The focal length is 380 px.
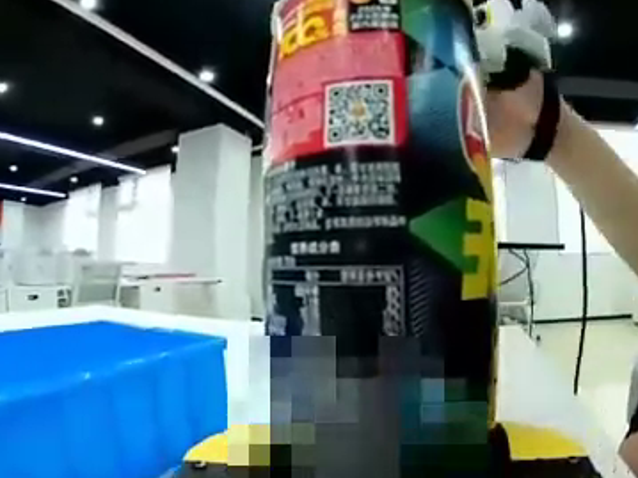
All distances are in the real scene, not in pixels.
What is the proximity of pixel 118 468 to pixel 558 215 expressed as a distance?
15.554 ft

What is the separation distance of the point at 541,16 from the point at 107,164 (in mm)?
6256

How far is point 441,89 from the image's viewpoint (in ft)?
0.279

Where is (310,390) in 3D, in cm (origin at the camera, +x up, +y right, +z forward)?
(-3.4, -0.3, 8.0)

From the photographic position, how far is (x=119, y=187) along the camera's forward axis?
5642 mm

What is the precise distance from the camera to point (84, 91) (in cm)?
342.4

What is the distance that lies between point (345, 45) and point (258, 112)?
4.677 m

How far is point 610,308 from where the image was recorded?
3422mm

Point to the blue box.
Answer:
(54, 413)

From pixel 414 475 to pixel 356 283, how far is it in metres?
0.046

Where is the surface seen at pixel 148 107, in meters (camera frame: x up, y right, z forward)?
(1.572, -2.133, 4.050)

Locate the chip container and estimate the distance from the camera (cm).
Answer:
(377, 297), 7.7 cm

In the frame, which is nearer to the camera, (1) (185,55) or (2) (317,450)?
(2) (317,450)

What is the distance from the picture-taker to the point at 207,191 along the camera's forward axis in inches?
175.02

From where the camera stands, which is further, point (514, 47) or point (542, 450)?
point (514, 47)

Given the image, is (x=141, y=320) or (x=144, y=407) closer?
(x=144, y=407)

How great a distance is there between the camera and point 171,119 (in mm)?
4431

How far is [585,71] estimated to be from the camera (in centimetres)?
278.5

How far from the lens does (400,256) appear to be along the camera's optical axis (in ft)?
0.255
